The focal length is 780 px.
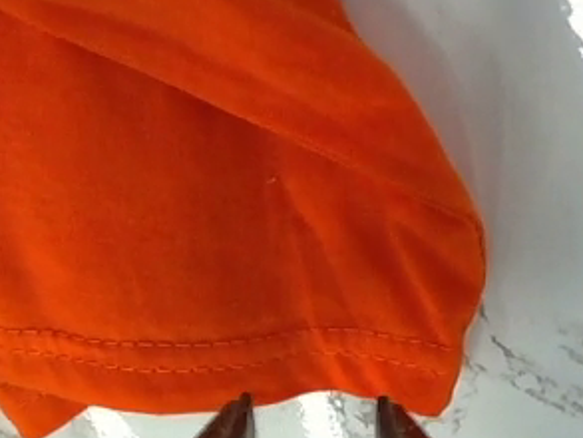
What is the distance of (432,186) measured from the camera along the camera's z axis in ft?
0.487

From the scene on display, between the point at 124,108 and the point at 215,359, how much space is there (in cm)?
5.5

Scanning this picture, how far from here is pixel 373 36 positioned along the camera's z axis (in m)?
0.151

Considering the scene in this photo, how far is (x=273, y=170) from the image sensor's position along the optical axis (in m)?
0.162

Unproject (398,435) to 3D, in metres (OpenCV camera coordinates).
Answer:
(0.017, 0.034, 0.119)

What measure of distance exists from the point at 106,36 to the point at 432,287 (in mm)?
83

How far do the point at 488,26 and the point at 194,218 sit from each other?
0.220 feet

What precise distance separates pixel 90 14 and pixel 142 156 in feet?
0.099

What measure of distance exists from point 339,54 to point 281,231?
0.141ft

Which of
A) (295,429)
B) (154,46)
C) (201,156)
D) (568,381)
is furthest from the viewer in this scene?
(295,429)

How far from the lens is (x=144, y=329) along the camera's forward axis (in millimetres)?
164

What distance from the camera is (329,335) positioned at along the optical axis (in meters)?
0.174

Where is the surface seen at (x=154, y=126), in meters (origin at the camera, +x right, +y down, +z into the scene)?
(-0.026, -0.017, 0.152)

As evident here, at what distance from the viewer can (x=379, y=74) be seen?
0.139 meters

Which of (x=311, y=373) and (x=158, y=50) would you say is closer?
(x=158, y=50)

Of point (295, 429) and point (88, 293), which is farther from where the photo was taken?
point (295, 429)

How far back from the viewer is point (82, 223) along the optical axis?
158 mm

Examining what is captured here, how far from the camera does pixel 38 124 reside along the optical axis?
0.151m

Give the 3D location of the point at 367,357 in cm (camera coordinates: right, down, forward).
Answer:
(1.7, 3.2, 17.6)

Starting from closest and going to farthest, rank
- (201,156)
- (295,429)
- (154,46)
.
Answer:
1. (154,46)
2. (201,156)
3. (295,429)

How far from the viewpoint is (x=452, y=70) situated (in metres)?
0.151

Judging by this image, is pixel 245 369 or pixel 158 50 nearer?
pixel 158 50
